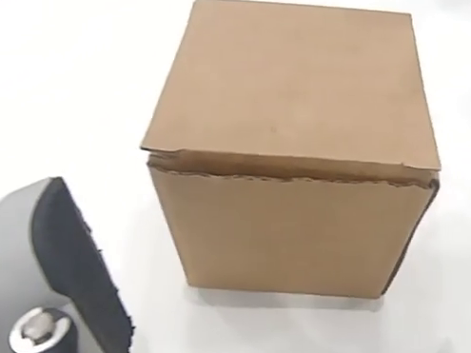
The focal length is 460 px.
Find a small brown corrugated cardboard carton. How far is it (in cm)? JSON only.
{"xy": [292, 161], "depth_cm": 12.4}
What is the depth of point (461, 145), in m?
0.242
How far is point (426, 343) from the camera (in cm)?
18.1
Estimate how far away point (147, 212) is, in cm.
21.0
